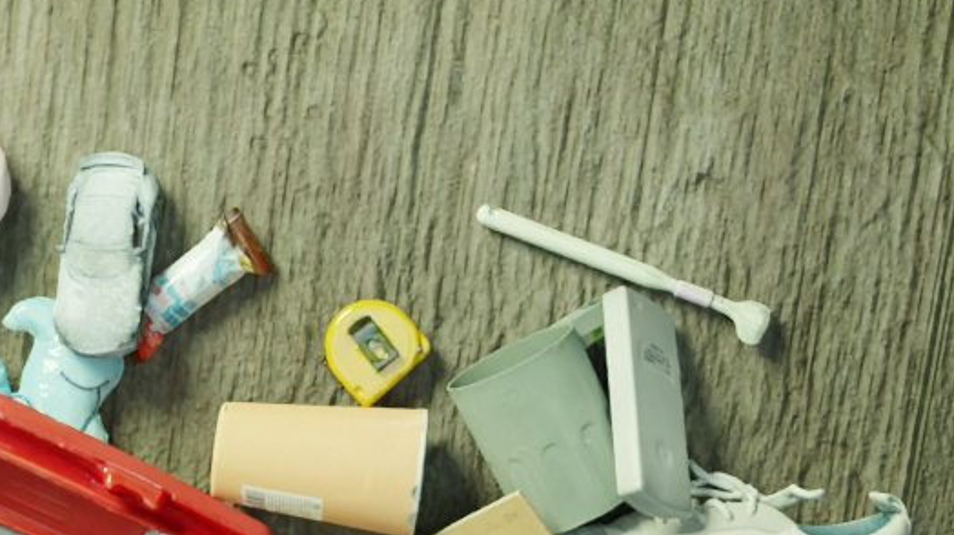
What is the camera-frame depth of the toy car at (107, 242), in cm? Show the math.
Edges: (118, 152), (95, 356)
Actual span parallel to the image plane: about 12.0 cm
Apparent span = sqrt((118 - 95)^2 + (356 - 152)^2) = 205 px
Focal length: about 1670 px
Distance from the camera = focal length * actual span / apparent span = 1670 * 12.0 / 205 = 97.8 cm
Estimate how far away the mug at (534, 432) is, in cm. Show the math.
Edges: (516, 340), (601, 517)
Actual span parallel to the image plane: about 11.8 cm
Apparent span = sqrt((601 - 516)^2 + (517 - 340)^2) = 196 px
Distance from the camera = focal length * actual span / apparent span = 1670 * 11.8 / 196 = 100.5 cm
